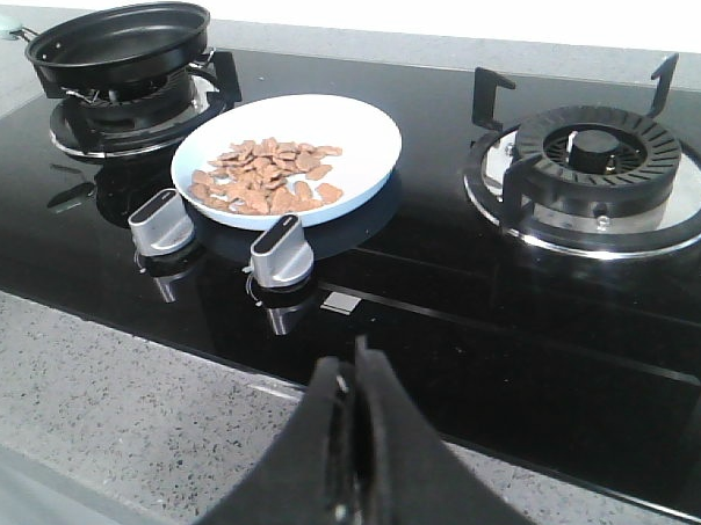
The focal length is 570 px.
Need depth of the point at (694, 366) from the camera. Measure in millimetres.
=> 304 mm
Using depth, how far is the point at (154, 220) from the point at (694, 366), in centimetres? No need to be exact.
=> 33 cm
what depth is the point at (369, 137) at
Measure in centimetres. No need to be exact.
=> 48 cm
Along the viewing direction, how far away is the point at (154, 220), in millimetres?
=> 378 mm
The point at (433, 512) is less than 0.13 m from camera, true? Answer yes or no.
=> yes
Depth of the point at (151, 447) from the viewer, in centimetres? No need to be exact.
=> 30 cm
